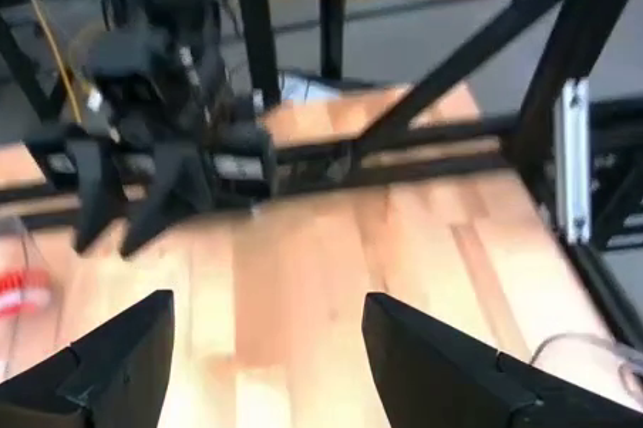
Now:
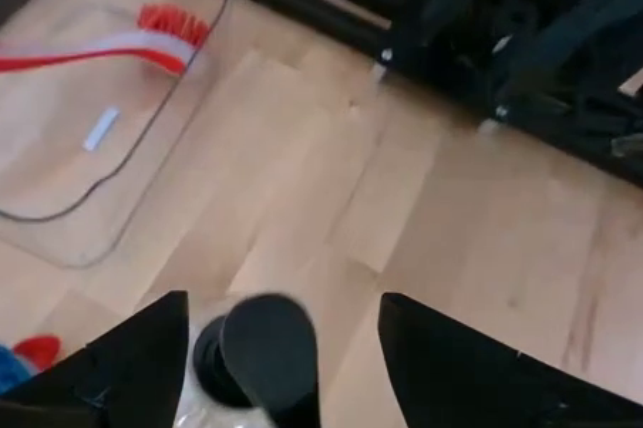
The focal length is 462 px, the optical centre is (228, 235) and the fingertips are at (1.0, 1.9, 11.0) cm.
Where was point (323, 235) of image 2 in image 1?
[183, 353]
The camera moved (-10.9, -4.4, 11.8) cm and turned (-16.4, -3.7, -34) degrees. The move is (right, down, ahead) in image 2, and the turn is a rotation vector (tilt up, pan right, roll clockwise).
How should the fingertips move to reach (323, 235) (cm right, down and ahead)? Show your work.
Match in image 1: (183, 353)
Lens distortion: small
Without the rotation = (183, 353) rotated by (16.4, 3.7, 34) degrees = (193, 190)
Disparity in x = 193 - 323 = -130 px
Pixels from centre = 193 - 228 = -35 px
Depth = (focal length * move right - pixels from centre * move ahead) / disparity = (462 * (-10.9) - (-35) * 11.8) / (-130) = (-5035.8 - (-413)) / (-130) = -4622.8 / (-130) = 35.6 cm
Right of the camera = (x - centre x) * depth / focal length = (323 - 228) * 35.6 / 462 = 7.3 cm
Down from the camera = (y - centre y) * depth / focal length = (235 - 235) * 35.6 / 462 = 0.0 cm
From the fingertips = (right, down, depth) - fingertips = (7.3, 0.0, 35.6) - (1.0, 1.9, 11.0) = (6.3, -1.9, 24.6) cm
Between the fingers? no
